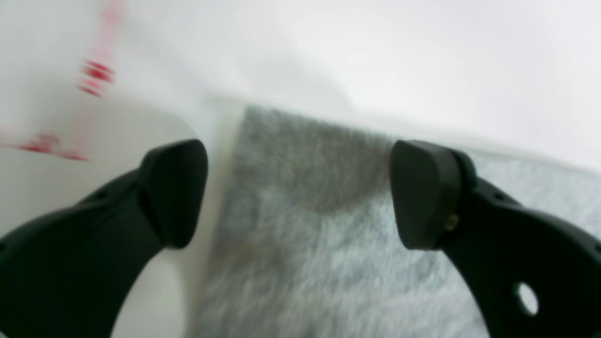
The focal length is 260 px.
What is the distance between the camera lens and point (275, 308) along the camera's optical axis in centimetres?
12.4

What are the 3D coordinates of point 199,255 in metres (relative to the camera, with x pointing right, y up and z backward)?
(-0.050, -0.039, -0.120)

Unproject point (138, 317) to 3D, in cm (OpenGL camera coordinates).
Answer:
(-7.5, -6.5, -11.3)

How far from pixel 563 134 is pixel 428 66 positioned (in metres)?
0.103

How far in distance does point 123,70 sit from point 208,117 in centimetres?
4.4

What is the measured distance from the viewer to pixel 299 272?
0.127 m

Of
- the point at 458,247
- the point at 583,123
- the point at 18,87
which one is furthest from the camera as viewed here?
the point at 583,123

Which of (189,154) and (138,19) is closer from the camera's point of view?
(189,154)

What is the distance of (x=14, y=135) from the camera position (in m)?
0.110

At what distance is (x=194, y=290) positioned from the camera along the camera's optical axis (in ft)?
0.387

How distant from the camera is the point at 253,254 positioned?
12.4 cm

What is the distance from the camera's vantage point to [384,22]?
0.476ft

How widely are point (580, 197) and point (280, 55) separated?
207mm

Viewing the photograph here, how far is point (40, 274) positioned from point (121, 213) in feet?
0.063

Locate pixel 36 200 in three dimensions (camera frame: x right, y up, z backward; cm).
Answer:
(-11.8, -1.2, -11.0)

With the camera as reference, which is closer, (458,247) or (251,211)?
(458,247)

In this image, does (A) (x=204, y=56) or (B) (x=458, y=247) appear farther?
(A) (x=204, y=56)

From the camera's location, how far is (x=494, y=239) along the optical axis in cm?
6.2

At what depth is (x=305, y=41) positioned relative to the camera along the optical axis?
13.6 centimetres

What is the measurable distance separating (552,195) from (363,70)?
0.142 metres

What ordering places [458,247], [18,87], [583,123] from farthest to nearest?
[583,123] → [18,87] → [458,247]

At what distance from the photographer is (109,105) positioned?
11.8 cm

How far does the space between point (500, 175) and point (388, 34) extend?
0.106 metres
